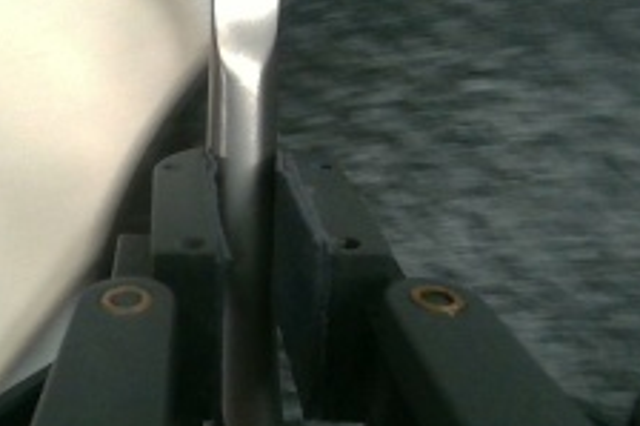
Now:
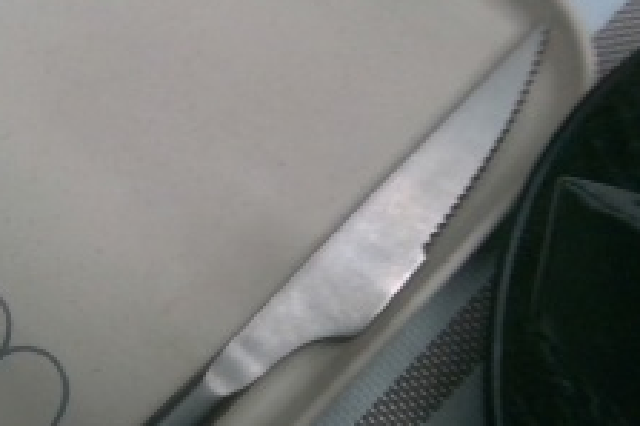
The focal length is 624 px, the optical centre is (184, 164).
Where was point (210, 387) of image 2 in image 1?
out of view
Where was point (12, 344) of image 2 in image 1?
out of view
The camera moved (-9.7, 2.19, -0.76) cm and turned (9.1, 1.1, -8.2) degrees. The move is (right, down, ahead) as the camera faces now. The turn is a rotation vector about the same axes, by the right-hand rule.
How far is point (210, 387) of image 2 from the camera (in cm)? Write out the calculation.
In image 1: out of view, so can't triangulate
Estimated depth ≈ 15.2 cm
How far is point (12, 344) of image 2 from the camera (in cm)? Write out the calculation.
In image 1: out of view, so can't triangulate
Estimated depth ≈ 16.0 cm
